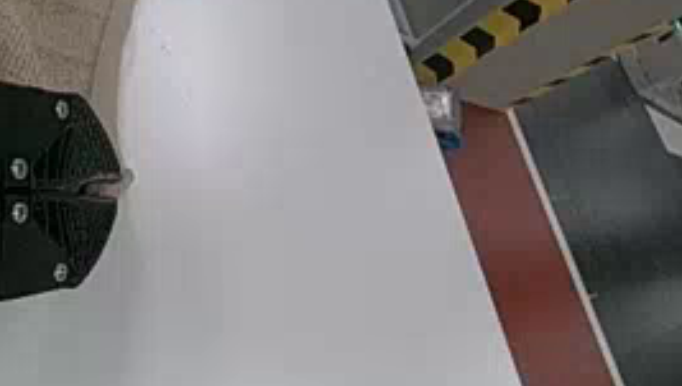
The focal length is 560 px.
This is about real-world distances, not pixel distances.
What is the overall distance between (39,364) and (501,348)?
1.070ft

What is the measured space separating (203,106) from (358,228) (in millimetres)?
127

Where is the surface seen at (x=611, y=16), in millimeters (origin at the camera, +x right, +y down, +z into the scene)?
(1057, -692, 2235)

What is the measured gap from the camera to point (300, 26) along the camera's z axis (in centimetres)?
40.9

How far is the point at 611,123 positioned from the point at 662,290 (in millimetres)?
1505

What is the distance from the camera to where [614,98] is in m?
5.190

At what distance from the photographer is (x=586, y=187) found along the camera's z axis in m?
3.483

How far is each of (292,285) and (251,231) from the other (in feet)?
0.122

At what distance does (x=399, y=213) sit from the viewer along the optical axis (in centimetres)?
40.3

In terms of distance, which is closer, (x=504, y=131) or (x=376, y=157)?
(x=376, y=157)

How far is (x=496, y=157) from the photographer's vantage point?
2.665 meters

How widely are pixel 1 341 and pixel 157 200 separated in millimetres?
92

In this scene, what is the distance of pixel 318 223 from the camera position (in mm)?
339

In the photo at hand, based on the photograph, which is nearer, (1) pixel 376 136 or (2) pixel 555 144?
(1) pixel 376 136

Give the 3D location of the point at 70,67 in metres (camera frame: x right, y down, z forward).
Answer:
(-0.130, -0.060, 0.255)

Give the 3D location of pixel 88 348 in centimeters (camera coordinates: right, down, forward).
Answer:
(-10.2, 6.3, 21.6)

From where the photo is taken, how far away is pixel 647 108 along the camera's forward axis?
20.063 ft

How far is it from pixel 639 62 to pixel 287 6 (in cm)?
681.3

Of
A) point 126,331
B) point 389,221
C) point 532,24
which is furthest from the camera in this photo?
point 532,24

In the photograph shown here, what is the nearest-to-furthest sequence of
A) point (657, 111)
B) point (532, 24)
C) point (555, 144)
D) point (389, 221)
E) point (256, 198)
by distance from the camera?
point (256, 198) → point (389, 221) → point (532, 24) → point (555, 144) → point (657, 111)

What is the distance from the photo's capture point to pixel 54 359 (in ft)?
0.677

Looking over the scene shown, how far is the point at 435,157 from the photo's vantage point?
1.542ft

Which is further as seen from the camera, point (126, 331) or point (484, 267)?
point (484, 267)
